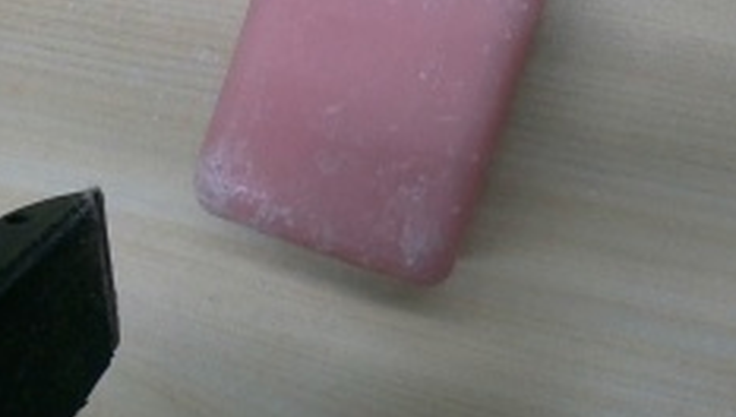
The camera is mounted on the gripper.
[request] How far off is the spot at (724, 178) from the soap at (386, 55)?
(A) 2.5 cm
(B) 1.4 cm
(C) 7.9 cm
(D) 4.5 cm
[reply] (C)
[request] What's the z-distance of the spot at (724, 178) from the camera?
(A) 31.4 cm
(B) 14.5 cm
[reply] (B)
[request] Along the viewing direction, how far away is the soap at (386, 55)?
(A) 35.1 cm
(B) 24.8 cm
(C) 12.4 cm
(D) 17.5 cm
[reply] (C)
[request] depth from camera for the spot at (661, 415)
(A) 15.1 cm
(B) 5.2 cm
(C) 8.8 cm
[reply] (A)
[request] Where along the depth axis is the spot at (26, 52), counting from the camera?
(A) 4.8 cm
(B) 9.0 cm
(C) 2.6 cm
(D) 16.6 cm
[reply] (D)
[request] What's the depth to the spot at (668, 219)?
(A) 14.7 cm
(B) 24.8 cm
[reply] (A)
